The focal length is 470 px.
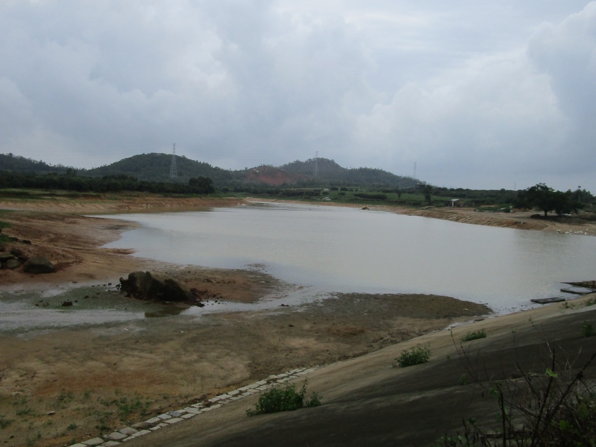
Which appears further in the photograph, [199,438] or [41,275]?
[41,275]

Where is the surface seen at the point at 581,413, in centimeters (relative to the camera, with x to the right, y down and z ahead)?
(188, 126, 323)

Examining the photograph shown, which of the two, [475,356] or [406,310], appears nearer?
[475,356]

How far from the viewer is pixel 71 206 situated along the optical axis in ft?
208

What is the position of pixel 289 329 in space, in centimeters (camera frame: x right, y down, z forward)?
(-28, 335, 1511)

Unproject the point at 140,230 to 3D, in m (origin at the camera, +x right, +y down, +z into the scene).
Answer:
(-14.91, 0.65, 44.63)

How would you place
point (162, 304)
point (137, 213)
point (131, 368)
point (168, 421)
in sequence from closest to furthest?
point (168, 421), point (131, 368), point (162, 304), point (137, 213)

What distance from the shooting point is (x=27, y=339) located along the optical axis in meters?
12.3

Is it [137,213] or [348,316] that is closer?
[348,316]

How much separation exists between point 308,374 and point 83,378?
4869mm

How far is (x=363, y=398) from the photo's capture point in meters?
7.33

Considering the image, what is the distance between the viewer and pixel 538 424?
10.5ft

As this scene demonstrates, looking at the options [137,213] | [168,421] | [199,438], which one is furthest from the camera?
[137,213]

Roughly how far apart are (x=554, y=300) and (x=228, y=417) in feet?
59.7

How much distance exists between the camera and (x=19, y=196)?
60.2 metres

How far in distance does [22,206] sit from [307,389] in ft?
189

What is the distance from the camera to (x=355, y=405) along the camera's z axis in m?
6.95

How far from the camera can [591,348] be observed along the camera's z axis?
723 cm

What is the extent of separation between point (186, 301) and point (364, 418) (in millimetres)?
12637

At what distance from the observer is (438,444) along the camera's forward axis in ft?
12.4

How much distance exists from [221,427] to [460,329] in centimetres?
981

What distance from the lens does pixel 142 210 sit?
7892 cm

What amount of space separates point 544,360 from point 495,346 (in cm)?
244
